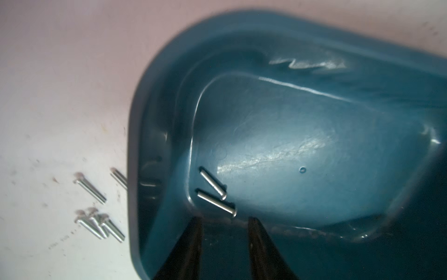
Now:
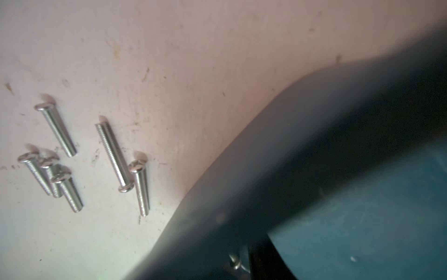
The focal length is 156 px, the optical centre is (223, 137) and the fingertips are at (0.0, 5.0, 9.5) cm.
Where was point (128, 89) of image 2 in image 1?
[119, 144]
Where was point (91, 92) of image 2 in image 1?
[100, 157]
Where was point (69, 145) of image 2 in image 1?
[100, 197]
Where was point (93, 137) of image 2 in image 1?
[112, 183]
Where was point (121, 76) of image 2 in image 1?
[112, 139]
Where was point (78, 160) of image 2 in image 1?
[109, 204]
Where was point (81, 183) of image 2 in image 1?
[117, 219]
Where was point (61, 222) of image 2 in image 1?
[115, 257]
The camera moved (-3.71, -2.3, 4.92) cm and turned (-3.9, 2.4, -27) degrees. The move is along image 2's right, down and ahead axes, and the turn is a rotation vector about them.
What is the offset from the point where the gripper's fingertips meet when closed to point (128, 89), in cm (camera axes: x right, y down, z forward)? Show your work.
Match in image 1: (119, 144)
Lens distortion: small
With the camera's turn undone = (119, 144) rotated by (3.9, -2.4, 27) degrees = (119, 82)
Disparity in x = 119 − 128 = -9 px, too small to triangulate
Depth by eye ≈ 8.2 cm
Right of the camera = (x − centre x) × depth ÷ focal length = (128 − 223) × 8.2 ÷ 156 = -5.0 cm
Down from the camera = (y − centre y) × depth ÷ focal length = (89 − 137) × 8.2 ÷ 156 = -2.5 cm
Offset = (right, down, depth) − fingertips = (-5.0, -2.5, 8.2) − (0.0, 5.0, 9.5) = (-5.0, -7.5, -1.3) cm
Between the fingers? no
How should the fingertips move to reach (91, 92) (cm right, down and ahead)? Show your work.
Match in image 1: (100, 157)
Lens distortion: small
With the camera's turn undone = (100, 157) rotated by (3.9, -2.4, 27) degrees = (95, 85)
Disparity in y = 85 − 92 = -7 px, too small to triangulate
Depth by eye ≈ 8.6 cm
Right of the camera ≈ -7.3 cm
Down from the camera ≈ -2.3 cm
Offset = (right, down, depth) − fingertips = (-7.3, -2.3, 8.6) − (0.0, 5.0, 9.5) = (-7.3, -7.3, -0.9) cm
Between the fingers? no
